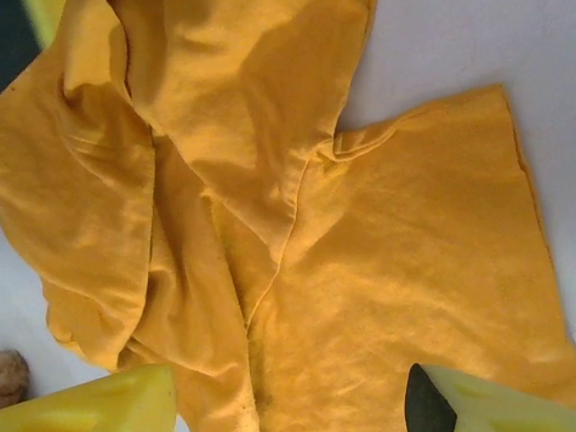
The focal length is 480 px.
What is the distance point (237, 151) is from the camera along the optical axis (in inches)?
9.02

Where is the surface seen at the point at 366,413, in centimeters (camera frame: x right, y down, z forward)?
(4.2, 10.5, 25.2)

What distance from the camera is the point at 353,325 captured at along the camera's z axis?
9.37 inches

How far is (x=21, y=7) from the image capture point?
127mm

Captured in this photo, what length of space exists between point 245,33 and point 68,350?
0.809 feet

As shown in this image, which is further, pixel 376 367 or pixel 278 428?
pixel 278 428

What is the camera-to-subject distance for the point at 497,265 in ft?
0.651

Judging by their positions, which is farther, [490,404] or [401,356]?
[401,356]

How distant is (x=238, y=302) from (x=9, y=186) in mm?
161

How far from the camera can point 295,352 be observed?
25.9cm

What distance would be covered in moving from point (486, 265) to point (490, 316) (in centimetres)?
2.4

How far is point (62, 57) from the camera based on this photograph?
0.237 meters

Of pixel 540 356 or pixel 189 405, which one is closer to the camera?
pixel 540 356

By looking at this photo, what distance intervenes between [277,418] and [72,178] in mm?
183

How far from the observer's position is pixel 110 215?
26.2cm

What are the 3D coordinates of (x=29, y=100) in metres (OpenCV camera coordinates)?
(-0.152, -0.068, 0.278)

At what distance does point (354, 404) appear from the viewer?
254mm

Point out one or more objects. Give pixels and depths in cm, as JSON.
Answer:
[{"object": "shirt", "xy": [410, 253], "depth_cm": 21.3}]
